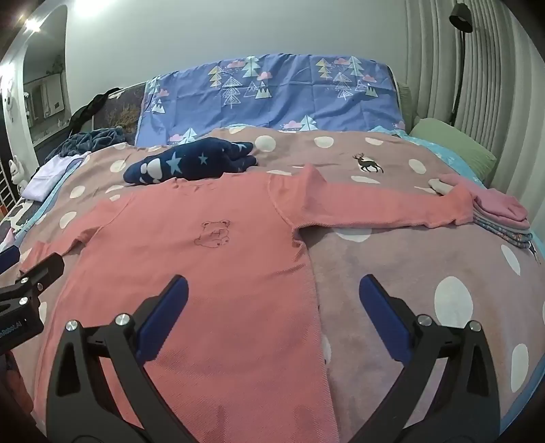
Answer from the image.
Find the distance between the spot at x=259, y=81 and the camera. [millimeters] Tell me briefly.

925 mm.

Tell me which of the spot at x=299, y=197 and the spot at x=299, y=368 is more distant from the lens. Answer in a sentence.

The spot at x=299, y=197 is more distant.

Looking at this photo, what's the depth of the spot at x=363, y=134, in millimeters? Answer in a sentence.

I'd estimate 722 mm.

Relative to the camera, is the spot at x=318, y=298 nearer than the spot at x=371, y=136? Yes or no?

yes

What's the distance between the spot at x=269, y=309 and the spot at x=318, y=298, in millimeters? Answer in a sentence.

The distance is about 51 mm.

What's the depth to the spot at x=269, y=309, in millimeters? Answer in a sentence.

That's 195 mm.

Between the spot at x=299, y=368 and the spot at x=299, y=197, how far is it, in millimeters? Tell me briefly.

Roughly 232 mm in a straight line.

